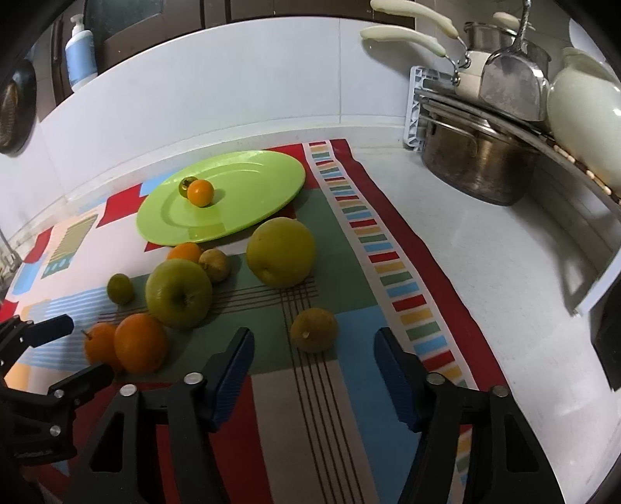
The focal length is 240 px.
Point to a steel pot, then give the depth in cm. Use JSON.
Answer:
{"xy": [477, 171], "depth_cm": 25.1}

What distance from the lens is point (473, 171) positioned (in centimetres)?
25.6

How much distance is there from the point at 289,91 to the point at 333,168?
0.513 ft

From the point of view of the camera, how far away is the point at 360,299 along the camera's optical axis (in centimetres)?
17.2

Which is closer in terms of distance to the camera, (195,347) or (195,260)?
(195,347)

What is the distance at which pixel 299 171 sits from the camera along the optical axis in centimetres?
27.5

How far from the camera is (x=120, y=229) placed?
0.842ft

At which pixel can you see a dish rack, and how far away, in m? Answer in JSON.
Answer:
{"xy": [417, 109], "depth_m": 0.321}

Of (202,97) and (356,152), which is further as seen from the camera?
(356,152)

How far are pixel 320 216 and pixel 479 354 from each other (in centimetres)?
19.4

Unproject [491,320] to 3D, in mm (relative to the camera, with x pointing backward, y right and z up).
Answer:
(-151, 144, -44)

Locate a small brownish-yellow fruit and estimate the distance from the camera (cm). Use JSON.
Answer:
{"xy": [314, 330], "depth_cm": 13.2}

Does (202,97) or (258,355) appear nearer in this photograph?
(258,355)

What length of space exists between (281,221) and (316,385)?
0.111 m

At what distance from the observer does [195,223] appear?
238 mm

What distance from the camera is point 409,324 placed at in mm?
155

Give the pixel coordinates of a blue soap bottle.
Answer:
[80,58]

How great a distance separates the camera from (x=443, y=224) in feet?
0.773

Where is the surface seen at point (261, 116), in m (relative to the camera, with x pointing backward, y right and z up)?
(-0.328, -0.085, 0.245)

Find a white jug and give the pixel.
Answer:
(582, 116)

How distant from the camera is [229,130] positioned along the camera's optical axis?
1.083 feet

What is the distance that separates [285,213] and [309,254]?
0.103 metres
